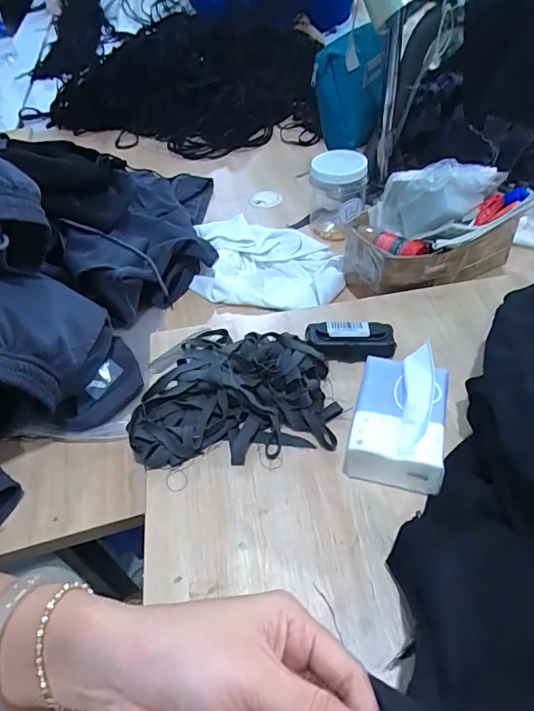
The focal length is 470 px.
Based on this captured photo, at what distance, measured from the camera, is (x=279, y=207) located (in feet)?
3.008

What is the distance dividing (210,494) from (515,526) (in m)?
0.274

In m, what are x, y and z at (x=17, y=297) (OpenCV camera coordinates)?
(-0.267, -0.062, 0.498)

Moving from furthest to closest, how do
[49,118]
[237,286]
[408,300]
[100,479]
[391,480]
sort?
[49,118] > [237,286] > [408,300] > [100,479] > [391,480]

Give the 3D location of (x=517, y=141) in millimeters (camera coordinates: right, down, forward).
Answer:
(465, -398, 864)

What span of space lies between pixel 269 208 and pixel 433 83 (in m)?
0.356

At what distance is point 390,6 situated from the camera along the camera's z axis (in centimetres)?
67.7

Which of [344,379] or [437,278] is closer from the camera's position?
[344,379]

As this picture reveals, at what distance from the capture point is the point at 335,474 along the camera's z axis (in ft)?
1.535

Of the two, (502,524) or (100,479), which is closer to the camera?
(502,524)

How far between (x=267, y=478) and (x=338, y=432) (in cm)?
9.4

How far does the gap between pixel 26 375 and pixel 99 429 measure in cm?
11.3

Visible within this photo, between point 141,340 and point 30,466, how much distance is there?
0.221 meters

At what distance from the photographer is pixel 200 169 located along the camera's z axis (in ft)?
3.493

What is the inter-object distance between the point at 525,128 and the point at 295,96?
574 mm

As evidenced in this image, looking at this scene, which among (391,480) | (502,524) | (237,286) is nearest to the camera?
(502,524)

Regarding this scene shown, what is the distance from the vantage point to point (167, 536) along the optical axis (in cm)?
43.5

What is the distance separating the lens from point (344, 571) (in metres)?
0.406

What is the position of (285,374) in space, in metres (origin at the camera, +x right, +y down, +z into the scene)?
(0.021, 0.021, 0.511)

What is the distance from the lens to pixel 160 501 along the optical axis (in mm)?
463

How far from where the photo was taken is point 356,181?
30.09 inches

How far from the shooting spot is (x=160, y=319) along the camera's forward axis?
2.316ft
